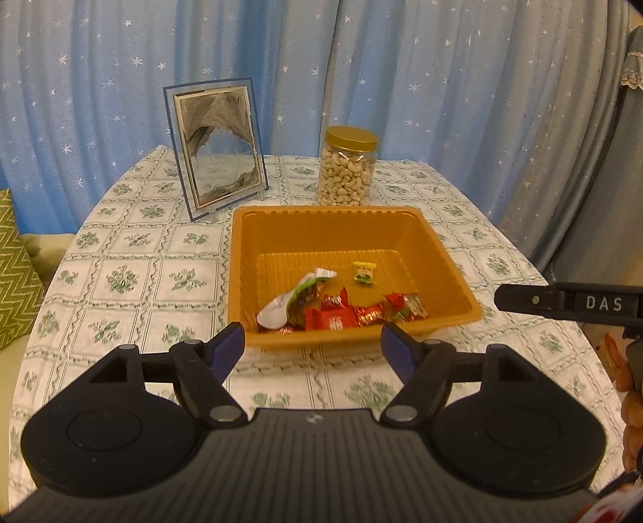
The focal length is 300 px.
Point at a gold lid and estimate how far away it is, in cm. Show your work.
Location: (351, 138)
Endpoints: (325, 132), (377, 145)
Size in pixels = √((377 - 325)² + (145 - 132)²) = 54 px
Physical size ≈ 8.8 cm
Distance from the camera = focal length · physical size / size in pixels = 300 · 8.8 / 54 = 48.9 cm
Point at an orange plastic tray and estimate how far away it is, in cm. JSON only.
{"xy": [241, 262], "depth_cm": 32.1}
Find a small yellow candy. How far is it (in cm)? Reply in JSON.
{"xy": [364, 274], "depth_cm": 39.5}
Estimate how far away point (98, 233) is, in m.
0.412
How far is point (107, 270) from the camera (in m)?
0.355
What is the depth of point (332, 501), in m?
0.037
